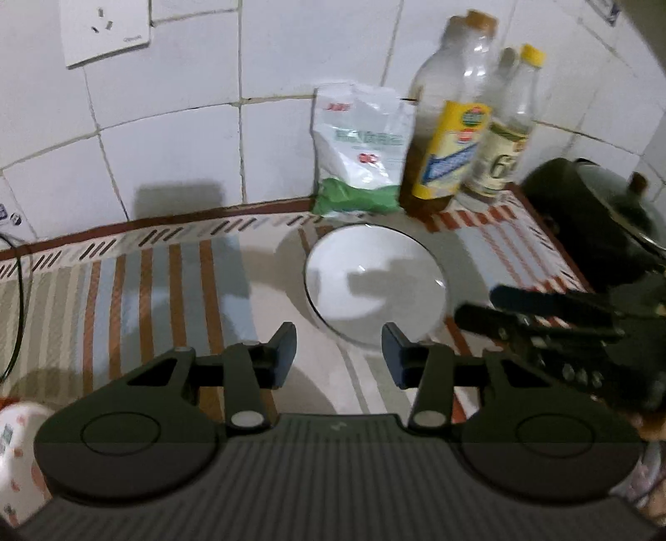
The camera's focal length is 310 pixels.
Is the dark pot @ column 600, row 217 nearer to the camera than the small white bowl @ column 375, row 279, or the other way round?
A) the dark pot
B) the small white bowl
B
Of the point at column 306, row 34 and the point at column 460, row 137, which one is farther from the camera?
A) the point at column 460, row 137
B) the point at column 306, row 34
A
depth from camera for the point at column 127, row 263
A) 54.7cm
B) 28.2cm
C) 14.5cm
B
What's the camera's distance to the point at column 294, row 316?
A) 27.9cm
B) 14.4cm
A
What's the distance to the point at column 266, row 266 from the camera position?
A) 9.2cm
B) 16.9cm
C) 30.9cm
C
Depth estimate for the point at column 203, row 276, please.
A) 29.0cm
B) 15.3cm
A
